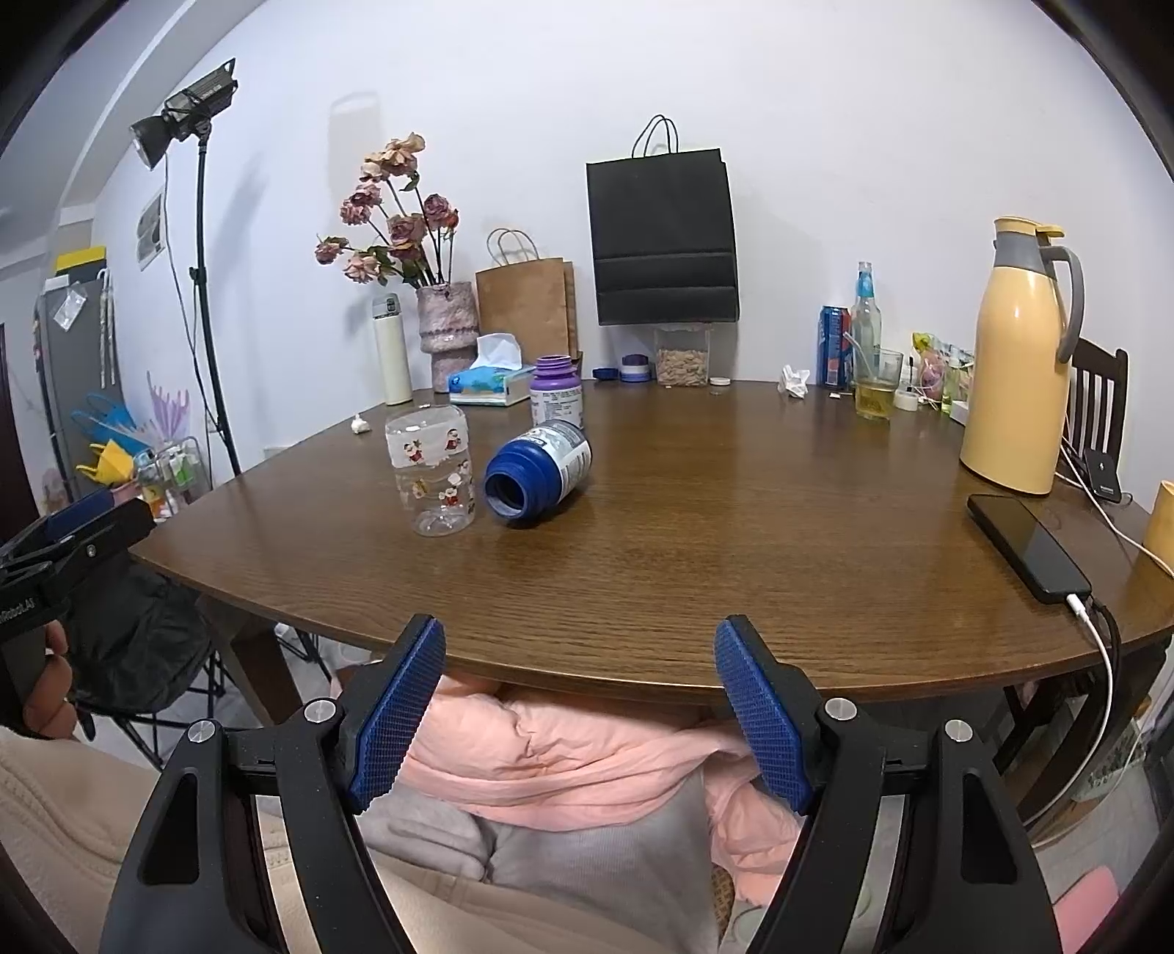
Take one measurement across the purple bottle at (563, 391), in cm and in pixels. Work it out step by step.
Physical size: about 6.1 cm
Endpoints: (530, 391), (582, 391)
Size in pixels = 582 - 530 = 52 px
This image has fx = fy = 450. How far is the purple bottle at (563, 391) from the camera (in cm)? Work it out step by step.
Depth = focal length * physical size / size in pixels = 450 * 6.1 / 52 = 52.8 cm
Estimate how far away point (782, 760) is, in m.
0.066
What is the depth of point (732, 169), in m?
0.682
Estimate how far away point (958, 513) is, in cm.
30.7
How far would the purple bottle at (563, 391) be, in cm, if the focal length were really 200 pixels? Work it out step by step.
Depth = focal length * physical size / size in pixels = 200 * 6.1 / 52 = 23.5 cm
